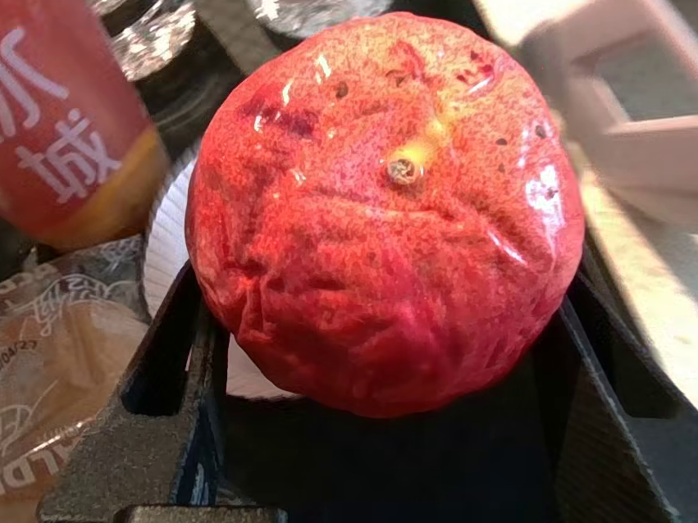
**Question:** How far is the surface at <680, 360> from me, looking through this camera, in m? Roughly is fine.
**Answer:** 0.14 meters

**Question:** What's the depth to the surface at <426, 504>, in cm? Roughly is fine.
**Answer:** 13 centimeters

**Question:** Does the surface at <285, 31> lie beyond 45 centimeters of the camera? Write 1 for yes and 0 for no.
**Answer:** 0

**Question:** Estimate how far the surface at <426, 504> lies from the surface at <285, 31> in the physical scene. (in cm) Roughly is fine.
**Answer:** 19 centimeters

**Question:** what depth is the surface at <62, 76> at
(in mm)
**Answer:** 137 millimeters

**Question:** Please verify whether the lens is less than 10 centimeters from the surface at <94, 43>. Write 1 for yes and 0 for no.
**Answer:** 0

